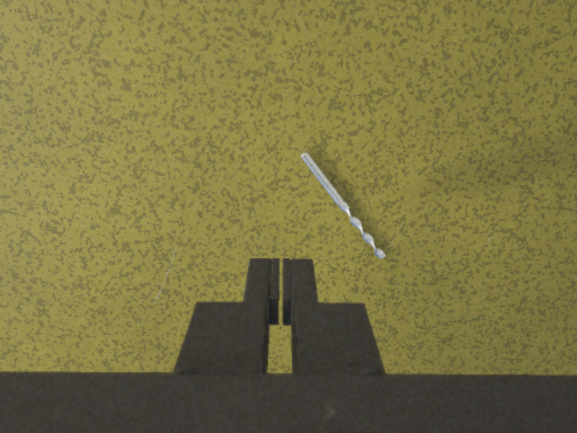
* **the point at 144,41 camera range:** 0.15 metres
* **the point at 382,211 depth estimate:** 0.17 metres
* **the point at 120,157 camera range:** 0.16 metres
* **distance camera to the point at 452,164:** 0.17 metres
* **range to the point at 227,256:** 0.18 metres
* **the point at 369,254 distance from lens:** 0.18 metres
